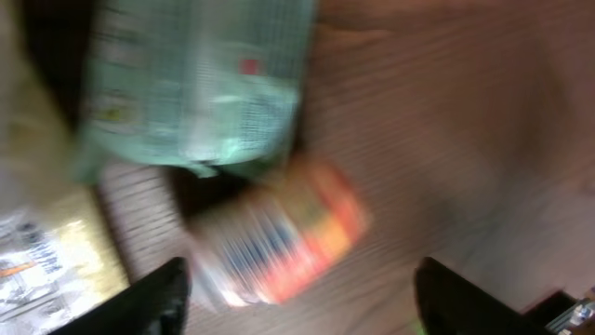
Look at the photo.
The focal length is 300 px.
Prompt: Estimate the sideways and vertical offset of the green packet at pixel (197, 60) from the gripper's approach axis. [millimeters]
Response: 28 mm to the left, then 62 mm up

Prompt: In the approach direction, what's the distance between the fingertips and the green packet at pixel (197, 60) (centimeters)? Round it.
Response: 2 cm

